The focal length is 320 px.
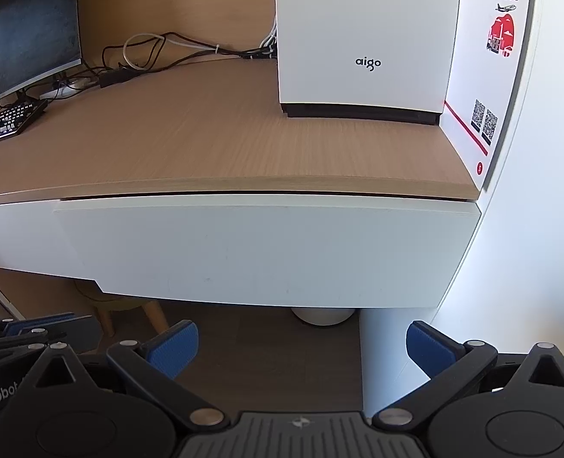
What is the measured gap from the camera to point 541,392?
4.8cm

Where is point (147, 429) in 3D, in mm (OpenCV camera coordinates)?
(-26, 37, 48)

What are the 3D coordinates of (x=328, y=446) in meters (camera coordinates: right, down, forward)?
(0.007, 0.037, 0.047)

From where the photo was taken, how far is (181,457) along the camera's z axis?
43 mm

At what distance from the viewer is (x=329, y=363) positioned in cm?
108.9

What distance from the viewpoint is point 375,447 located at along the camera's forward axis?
0.149ft

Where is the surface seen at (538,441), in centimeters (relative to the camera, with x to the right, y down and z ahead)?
(4.5, 3.8, 3.5)

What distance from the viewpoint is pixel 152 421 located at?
0.051 m

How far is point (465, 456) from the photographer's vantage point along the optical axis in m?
0.038

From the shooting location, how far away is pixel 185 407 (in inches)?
2.32

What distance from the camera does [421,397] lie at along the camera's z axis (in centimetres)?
5.9

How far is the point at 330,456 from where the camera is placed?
4.4cm

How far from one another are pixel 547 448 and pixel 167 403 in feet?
0.249
